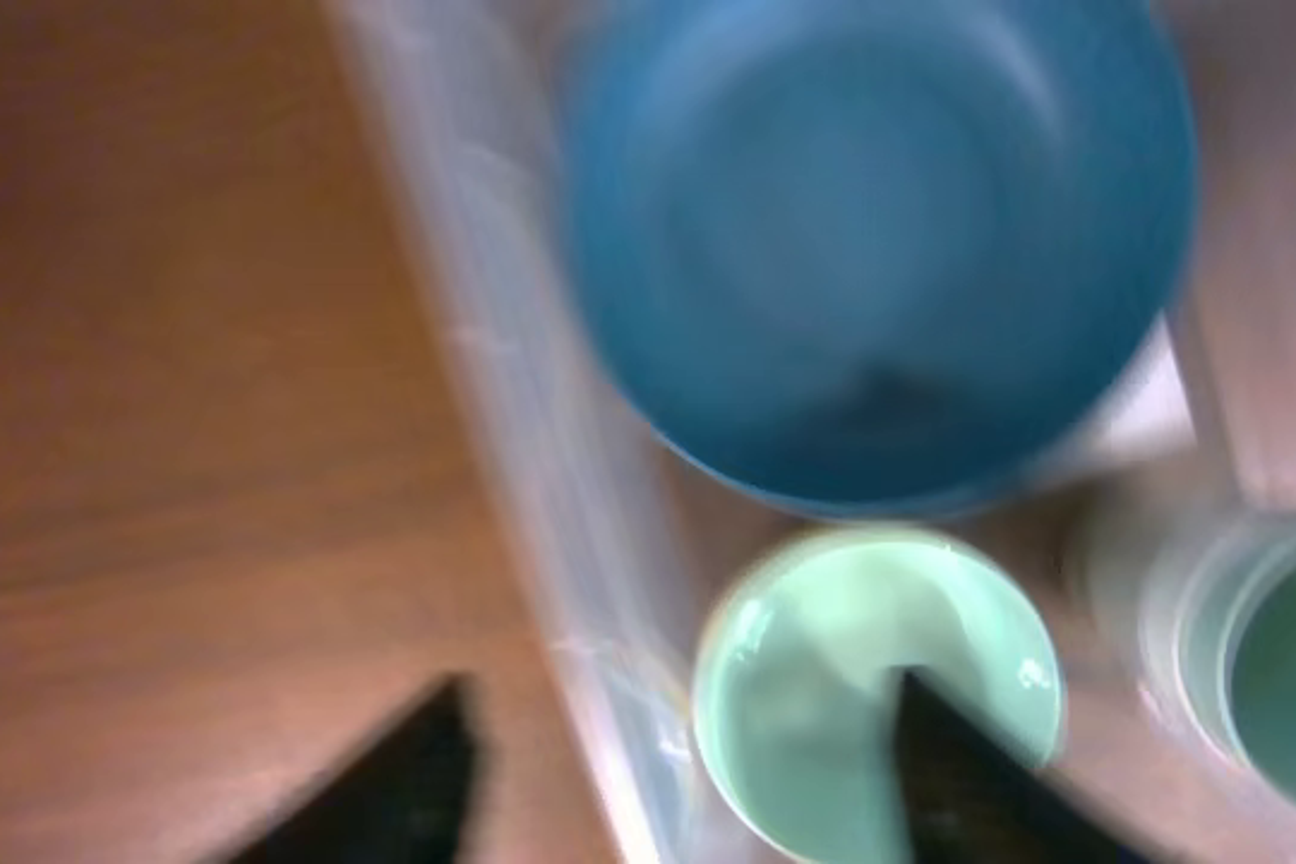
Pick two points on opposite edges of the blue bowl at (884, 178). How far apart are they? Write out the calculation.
Actual size ≈ 20.4 cm
Opposite edges: (570, 258), (1184, 258)
Size in the image = 1184 − 570 = 614 px
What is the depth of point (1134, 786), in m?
0.330
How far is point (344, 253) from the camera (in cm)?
33.5
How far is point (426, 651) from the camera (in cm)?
34.3
